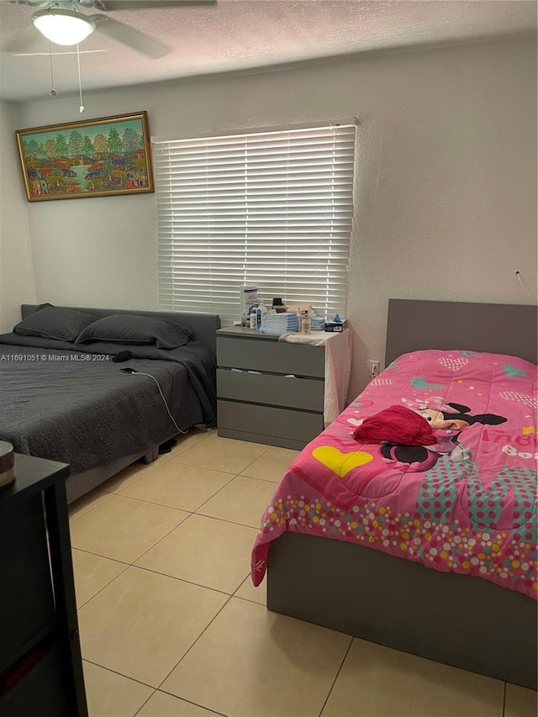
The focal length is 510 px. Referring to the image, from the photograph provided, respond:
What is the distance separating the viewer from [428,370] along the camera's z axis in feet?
9.11

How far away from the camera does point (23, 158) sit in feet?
13.6

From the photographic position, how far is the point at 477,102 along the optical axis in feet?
9.41

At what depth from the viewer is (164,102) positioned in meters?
3.61

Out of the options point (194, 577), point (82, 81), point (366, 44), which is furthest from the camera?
point (82, 81)

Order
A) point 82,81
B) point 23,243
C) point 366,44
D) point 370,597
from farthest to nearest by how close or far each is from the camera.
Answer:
point 23,243, point 82,81, point 366,44, point 370,597

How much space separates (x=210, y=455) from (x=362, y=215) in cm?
179

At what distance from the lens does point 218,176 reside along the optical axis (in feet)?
11.8

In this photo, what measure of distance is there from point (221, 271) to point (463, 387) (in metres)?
1.94

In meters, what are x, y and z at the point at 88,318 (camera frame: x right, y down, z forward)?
(-1.41, -0.32, 3.99)

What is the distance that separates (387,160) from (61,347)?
2.58m

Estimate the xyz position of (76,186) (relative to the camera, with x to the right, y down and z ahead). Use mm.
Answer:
(-1518, -1362, 4027)

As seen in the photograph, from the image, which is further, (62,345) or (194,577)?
(62,345)

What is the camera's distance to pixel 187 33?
264cm

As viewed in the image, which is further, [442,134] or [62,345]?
[62,345]

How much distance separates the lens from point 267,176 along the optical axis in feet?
11.3

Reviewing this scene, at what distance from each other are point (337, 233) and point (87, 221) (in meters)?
2.07

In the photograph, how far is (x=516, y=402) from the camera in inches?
91.2

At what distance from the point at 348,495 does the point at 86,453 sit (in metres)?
1.45

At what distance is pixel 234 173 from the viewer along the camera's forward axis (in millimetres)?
3543

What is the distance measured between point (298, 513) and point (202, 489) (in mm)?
1127

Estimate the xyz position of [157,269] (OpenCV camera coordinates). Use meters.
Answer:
(-0.86, -0.68, 3.91)

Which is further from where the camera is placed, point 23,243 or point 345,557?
point 23,243
